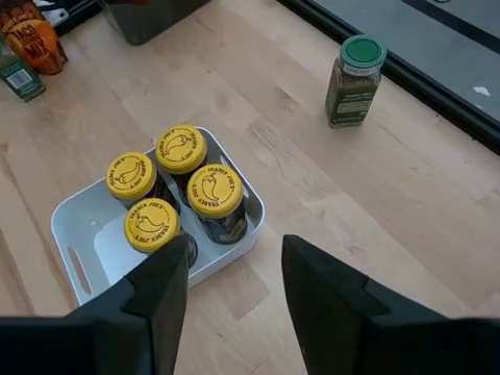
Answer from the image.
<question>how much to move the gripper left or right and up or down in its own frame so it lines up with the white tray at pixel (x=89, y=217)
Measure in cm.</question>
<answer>Shift 15 cm left and 11 cm down.</answer>
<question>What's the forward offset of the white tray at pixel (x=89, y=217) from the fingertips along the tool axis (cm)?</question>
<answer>27 cm along the approach axis.</answer>
